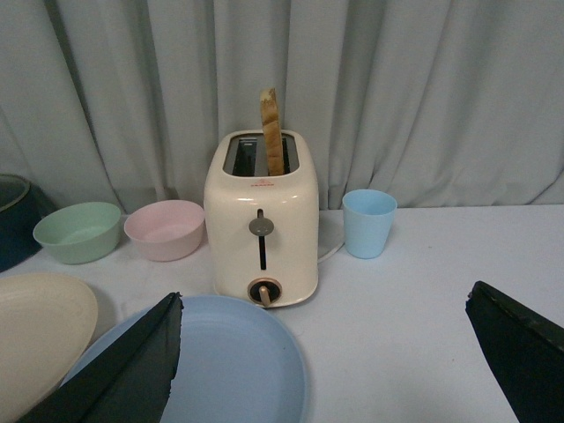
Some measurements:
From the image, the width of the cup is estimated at 0.07m.
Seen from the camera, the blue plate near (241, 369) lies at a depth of 0.36m.
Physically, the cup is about 0.10m in length.
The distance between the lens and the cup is 0.47m.
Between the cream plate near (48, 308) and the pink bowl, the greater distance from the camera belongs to the pink bowl.
